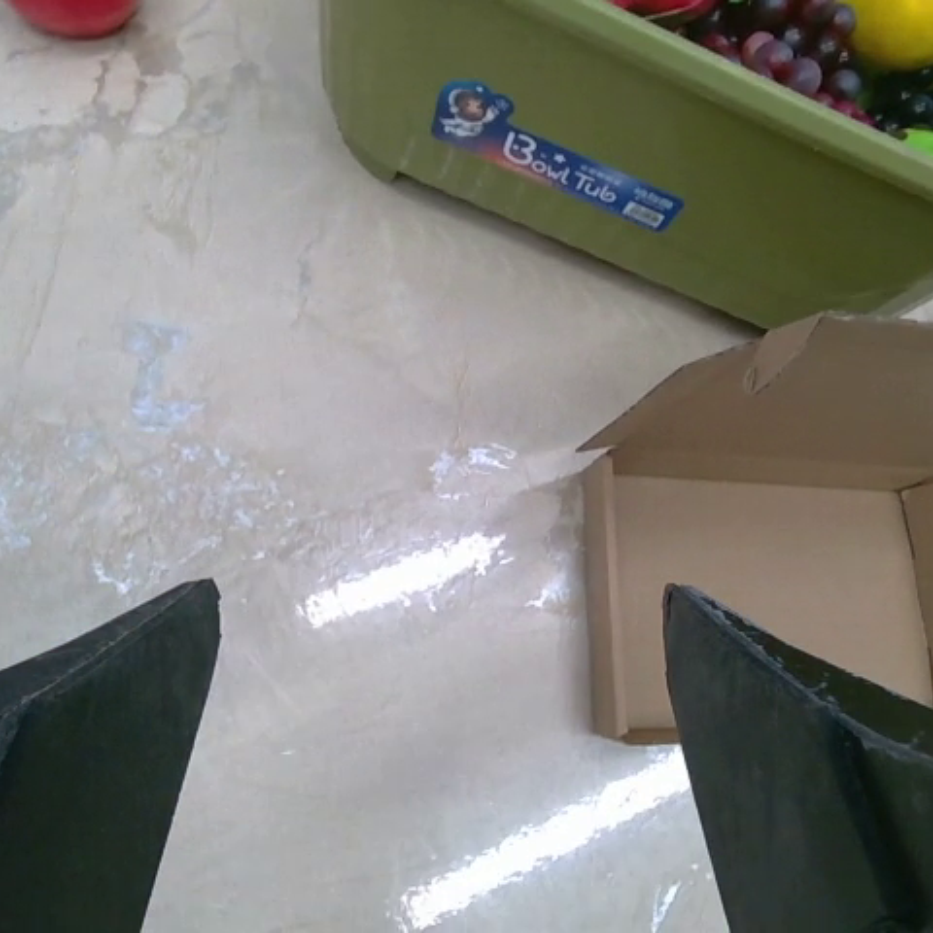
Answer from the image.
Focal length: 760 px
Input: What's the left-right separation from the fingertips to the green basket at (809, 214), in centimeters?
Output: Right by 15.0 cm
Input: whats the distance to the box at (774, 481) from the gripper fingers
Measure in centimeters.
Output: Approx. 31.3 cm
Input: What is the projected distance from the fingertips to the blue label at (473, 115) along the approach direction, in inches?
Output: Approx. 10.1 in
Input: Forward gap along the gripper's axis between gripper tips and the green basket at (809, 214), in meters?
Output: Approx. 0.213 m
